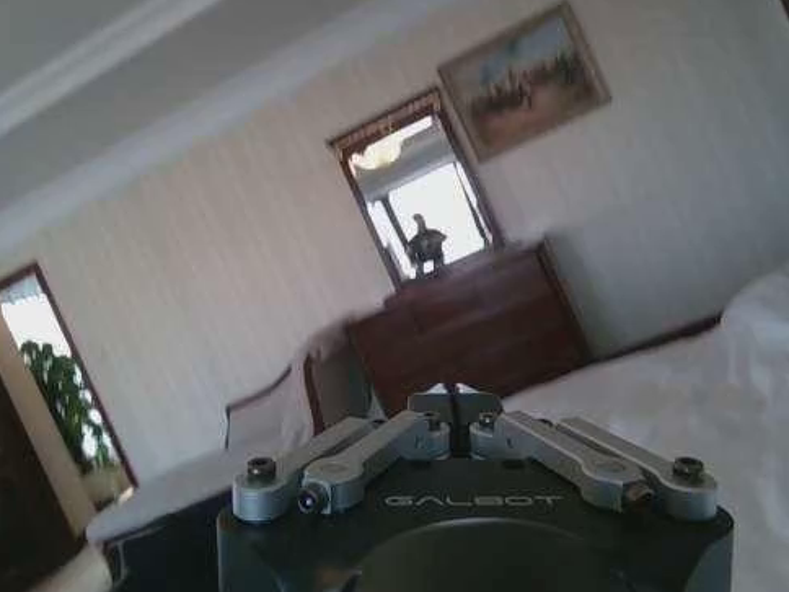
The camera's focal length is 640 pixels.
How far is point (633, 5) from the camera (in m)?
3.338
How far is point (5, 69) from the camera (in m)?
2.805
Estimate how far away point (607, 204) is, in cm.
348.6
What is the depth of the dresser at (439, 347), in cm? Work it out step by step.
Physical size ≈ 110.7 cm
Endpoints: (369, 376), (565, 296)
Size in the image = sqrt((565 - 369)^2 + (376 - 296)^2) = 212 px
Distance from the camera = focal length * physical size / size in the image = 640 * 110.7 / 212 = 334.2 cm
